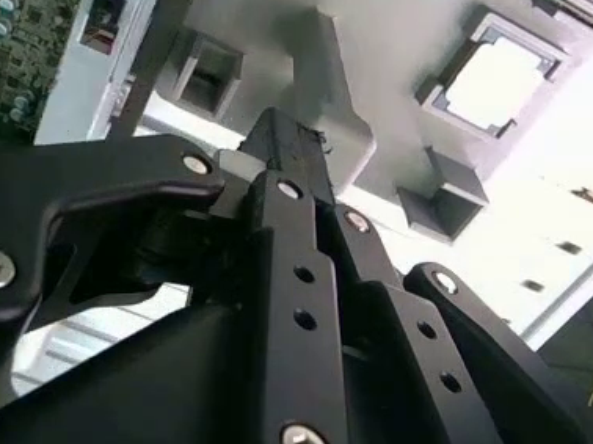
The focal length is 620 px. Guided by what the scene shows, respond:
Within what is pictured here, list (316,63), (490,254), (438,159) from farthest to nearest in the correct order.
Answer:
(490,254)
(438,159)
(316,63)

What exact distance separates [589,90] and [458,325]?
0.324 meters

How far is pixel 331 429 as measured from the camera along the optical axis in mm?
69

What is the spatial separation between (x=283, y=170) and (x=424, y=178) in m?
0.289

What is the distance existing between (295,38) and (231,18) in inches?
1.51

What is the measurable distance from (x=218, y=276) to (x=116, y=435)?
0.049 metres

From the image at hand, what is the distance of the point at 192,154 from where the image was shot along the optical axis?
11.4cm

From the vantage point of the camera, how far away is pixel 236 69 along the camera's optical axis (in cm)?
33.2

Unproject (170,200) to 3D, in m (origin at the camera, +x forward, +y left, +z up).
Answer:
(0.103, 0.021, 0.004)

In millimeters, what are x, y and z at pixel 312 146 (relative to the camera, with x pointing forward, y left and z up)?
(156, -4, 19)

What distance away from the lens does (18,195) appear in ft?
0.266

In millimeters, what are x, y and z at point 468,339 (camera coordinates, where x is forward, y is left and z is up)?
(110, -29, -20)

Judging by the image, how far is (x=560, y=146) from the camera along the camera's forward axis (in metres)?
0.407

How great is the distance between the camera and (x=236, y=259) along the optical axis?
0.346 ft

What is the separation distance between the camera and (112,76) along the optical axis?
191mm

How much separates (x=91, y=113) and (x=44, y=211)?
0.125 metres

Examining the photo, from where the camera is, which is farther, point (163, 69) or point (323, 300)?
point (163, 69)

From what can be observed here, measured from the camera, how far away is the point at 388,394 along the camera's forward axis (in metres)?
0.090

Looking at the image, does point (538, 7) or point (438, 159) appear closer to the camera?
point (538, 7)

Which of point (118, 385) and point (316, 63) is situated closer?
point (118, 385)

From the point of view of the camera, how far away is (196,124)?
38.6 cm

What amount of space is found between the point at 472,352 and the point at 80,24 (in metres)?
0.143

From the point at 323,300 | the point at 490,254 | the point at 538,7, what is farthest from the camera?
the point at 490,254
